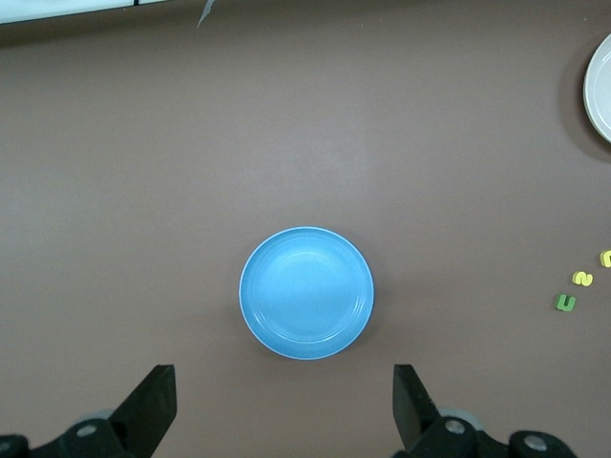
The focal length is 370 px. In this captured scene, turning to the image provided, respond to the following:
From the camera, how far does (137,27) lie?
55.5 centimetres

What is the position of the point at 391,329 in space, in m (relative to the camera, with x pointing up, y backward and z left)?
(-0.147, -0.564, -0.127)

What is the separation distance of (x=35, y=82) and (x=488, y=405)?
2.799 feet

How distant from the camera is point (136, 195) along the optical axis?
565 mm

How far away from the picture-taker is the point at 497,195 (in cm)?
55.4

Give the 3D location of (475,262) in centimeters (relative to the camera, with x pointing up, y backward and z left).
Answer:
(-4.5, -55.8, -25.4)

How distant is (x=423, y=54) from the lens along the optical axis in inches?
21.57

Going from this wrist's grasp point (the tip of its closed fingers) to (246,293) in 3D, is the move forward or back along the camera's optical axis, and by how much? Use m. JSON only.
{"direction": "forward", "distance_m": 0.389}

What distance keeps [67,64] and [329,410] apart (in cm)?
66.7

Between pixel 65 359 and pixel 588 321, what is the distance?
81.2 cm

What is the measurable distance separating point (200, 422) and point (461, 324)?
1.421 ft

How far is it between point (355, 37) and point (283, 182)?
0.24 m

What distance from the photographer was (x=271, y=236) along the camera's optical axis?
56.3 cm

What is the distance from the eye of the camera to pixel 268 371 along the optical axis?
0.57 metres

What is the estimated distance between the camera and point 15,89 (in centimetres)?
56.2

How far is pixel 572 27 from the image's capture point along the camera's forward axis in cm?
54.1

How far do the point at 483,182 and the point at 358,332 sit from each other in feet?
0.96

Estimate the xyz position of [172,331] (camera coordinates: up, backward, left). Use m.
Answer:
(-0.153, -0.572, 0.211)

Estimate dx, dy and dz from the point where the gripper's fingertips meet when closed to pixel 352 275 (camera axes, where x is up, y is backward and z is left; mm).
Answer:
(-1, -390, -77)

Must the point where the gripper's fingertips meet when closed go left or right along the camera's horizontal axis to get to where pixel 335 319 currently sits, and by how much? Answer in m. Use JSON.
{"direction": "right", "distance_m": 0.051}

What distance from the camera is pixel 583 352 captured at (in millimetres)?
560

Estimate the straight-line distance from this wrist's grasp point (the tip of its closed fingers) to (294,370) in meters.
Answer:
0.43
